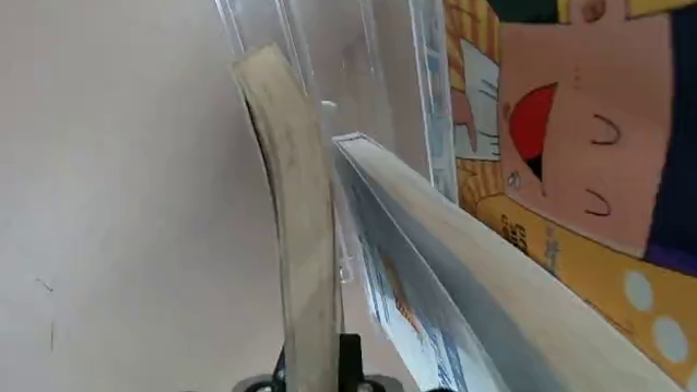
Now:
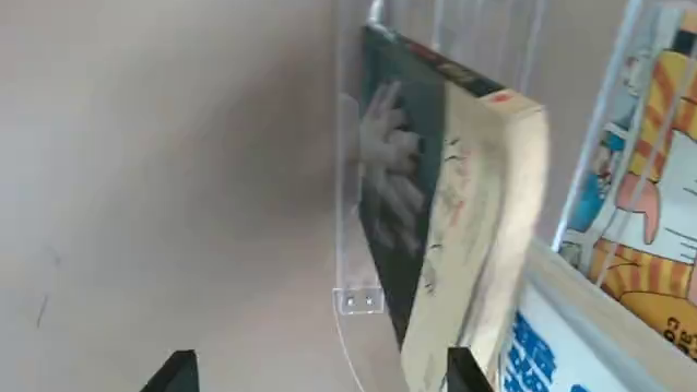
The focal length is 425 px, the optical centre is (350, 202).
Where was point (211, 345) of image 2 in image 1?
[210, 341]
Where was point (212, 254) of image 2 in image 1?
[185, 256]
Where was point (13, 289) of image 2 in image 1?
[21, 322]
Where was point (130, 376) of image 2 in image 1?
[147, 382]
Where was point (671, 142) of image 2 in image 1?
[461, 50]
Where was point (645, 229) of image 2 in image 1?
[470, 139]
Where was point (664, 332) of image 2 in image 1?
[503, 230]
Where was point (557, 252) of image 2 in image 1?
[432, 181]
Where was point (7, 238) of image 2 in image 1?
[1, 276]
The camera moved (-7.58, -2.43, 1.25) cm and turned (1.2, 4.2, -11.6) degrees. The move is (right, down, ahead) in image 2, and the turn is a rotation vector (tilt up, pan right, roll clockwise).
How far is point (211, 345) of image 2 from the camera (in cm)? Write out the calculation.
In image 1: (210, 341)
Lens distortion: small
Corrected for the turn = (210, 341) rotated by (-1.2, -4.2, 11.6) degrees = (146, 320)
Disparity in x = 146 - 211 = -65 px
Pixels from centre = 146 - 350 = -204 px
Depth = (focal length · move right - pixels from centre · move ahead) / disparity = (425 · (-7.58) - (-204) · 1.25) / (-65) = (-3221.5 - (-255)) / (-65) = -2966.5 / (-65) = 45.6 cm
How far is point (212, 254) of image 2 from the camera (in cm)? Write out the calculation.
In image 1: (185, 256)
Lens distortion: small
Corrected for the turn = (185, 256) rotated by (-1.2, -4.2, 11.6) degrees = (139, 228)
Disparity in x = 139 - 212 = -73 px
Pixels from centre = 139 - 350 = -211 px
Depth = (focal length · move right - pixels from centre · move ahead) / disparity = (425 · (-7.58) - (-211) · 1.25) / (-73) = (-3221.5 - (-263.75)) / (-73) = -2957.75 / (-73) = 40.5 cm
